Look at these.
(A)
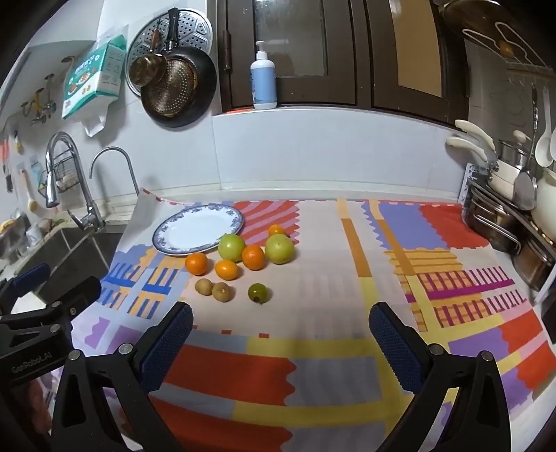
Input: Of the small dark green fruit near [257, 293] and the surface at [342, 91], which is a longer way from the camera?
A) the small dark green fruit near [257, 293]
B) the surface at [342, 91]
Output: B)
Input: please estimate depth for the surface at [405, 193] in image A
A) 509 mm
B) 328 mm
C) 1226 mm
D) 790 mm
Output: A)
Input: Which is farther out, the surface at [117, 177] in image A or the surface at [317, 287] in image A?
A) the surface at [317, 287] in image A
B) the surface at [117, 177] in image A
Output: B)
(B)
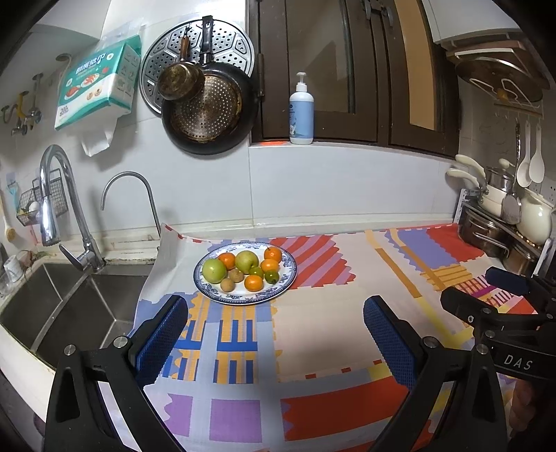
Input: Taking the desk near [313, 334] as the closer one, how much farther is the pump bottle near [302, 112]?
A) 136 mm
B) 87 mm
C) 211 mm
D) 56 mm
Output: A)
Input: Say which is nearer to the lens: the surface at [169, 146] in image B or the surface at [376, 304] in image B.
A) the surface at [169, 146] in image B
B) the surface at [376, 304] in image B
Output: B)
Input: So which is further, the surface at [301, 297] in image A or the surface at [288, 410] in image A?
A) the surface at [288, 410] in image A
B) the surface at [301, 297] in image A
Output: B)
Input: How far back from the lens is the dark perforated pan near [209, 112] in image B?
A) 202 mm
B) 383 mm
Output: B)
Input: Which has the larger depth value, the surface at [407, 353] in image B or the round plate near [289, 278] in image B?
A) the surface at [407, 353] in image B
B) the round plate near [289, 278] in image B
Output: B)
